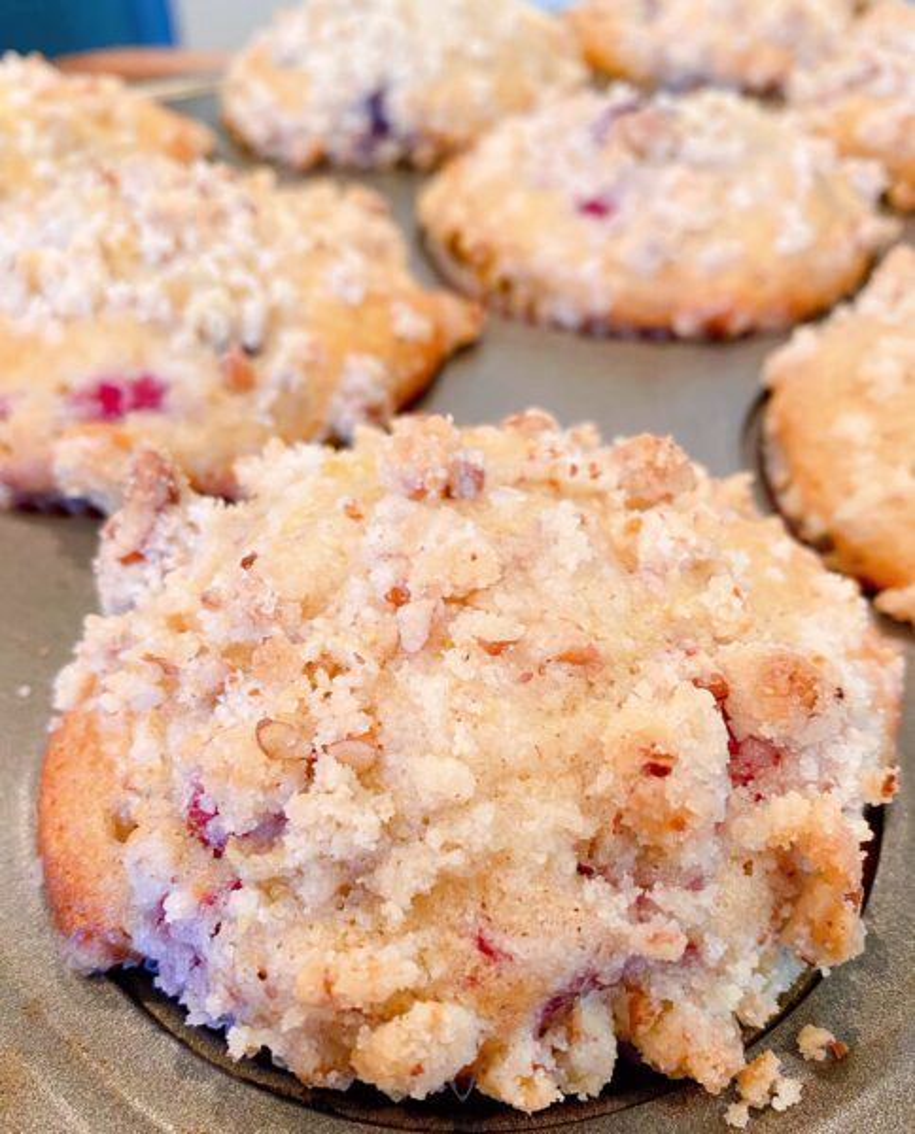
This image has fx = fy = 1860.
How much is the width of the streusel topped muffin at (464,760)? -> 8 cm
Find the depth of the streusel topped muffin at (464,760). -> 18 cm
